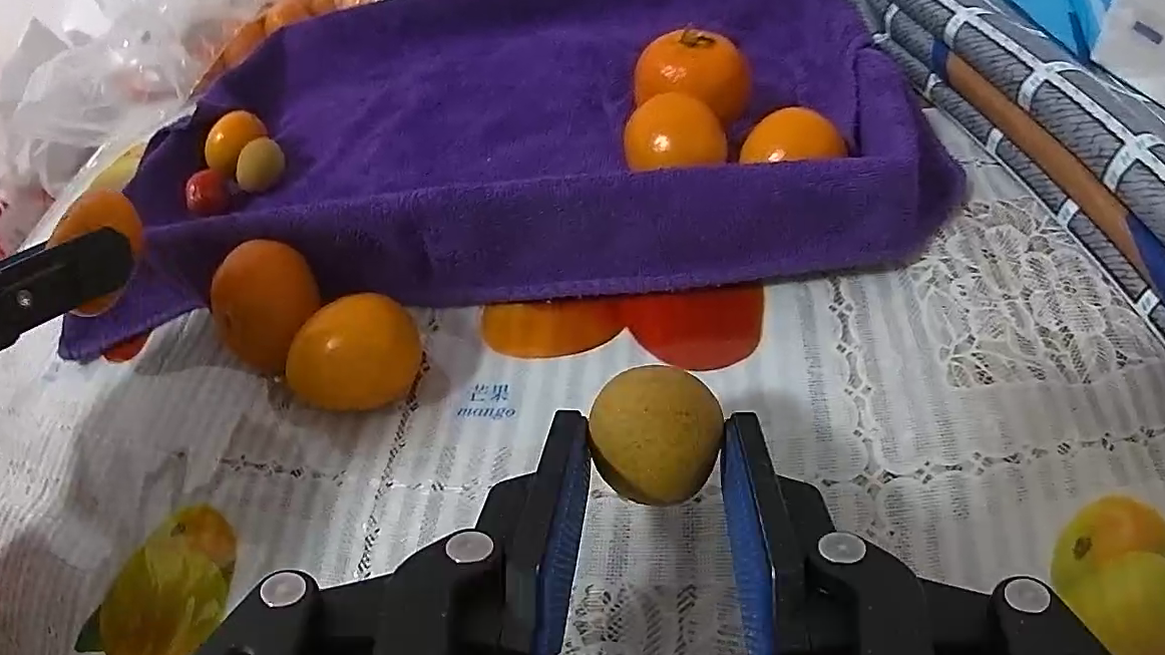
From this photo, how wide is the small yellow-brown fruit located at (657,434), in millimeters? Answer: around 25 millimeters
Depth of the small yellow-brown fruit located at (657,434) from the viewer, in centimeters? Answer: around 10.5 centimeters
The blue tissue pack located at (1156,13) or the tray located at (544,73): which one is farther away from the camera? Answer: the tray
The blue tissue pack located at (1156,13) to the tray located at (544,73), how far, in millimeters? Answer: around 279 millimeters
